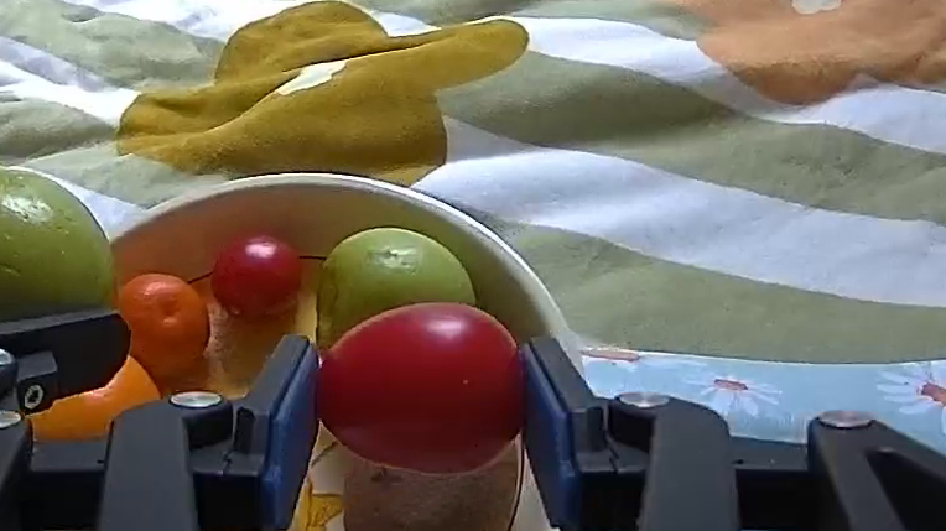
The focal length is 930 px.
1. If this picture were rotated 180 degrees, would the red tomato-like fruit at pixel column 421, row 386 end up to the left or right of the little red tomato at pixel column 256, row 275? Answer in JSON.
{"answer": "left"}
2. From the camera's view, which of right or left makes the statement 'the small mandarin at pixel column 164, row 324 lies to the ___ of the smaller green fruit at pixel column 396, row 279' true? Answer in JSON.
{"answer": "left"}
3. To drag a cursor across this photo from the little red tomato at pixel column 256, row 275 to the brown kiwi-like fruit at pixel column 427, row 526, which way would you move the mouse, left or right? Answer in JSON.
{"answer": "right"}
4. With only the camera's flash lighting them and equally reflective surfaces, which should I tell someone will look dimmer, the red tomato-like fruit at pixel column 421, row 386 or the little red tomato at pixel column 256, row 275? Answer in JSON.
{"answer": "the little red tomato"}
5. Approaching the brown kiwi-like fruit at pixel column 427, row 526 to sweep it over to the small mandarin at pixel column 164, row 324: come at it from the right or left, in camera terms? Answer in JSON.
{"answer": "right"}
